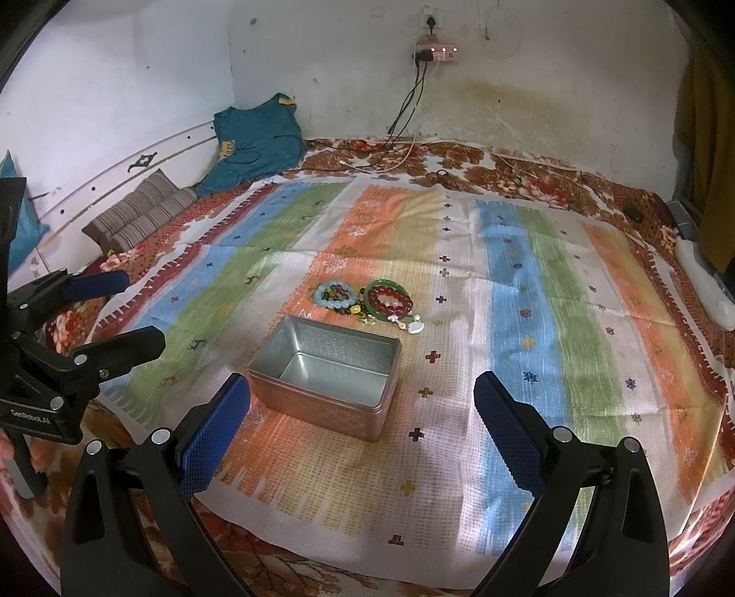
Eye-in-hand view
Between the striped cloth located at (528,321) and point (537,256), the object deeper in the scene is point (537,256).
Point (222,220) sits 26.9 inches from the camera.
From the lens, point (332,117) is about 40.9 inches away.
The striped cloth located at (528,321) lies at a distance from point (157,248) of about 33.7 inches.
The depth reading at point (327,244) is 21.9 inches.
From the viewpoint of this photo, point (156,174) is 30.0 inches away.
